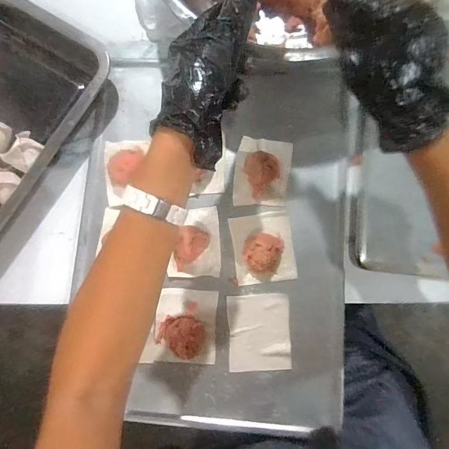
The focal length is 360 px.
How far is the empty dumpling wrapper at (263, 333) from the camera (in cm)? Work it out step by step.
Edge pixels: (259, 293), (259, 371)
Physical size ≈ 9.3 cm
Size in pixels = 371 - 293 = 78 px
Depth = focal length · physical size / size in pixels = 360 · 9.3 / 78 = 42.9 cm
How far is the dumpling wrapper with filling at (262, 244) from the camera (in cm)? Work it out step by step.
Edge pixels: (259, 213), (269, 281)
Physical size ≈ 8.3 cm
Size in pixels = √((269 - 259)² + (281 - 213)²) = 69 px
Depth = focal length · physical size / size in pixels = 360 · 8.3 / 69 = 43.3 cm
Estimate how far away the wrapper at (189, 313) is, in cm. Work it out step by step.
Edge pixels: (186, 289), (186, 362)
Physical size ≈ 8.6 cm
Size in pixels = 362 - 289 = 73 px
Depth = focal length · physical size / size in pixels = 360 · 8.6 / 73 = 42.4 cm
